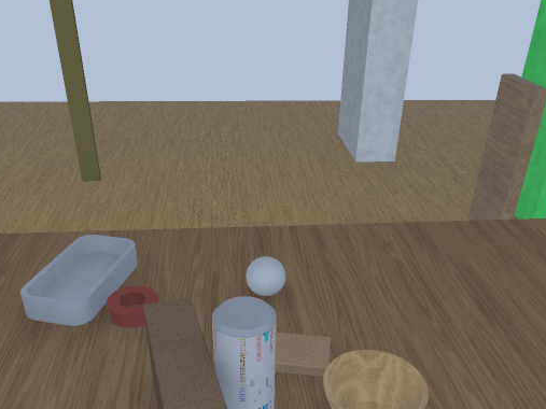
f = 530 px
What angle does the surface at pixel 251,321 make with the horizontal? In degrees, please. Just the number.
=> 0
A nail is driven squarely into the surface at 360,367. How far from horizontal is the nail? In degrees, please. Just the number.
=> 25
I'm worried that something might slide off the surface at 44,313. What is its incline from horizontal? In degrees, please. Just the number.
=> 90
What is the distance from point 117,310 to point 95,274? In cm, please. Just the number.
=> 10.9
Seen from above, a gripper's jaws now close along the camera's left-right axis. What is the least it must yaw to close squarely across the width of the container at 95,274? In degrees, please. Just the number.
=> 12
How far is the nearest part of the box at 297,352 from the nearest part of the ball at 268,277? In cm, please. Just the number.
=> 7.1
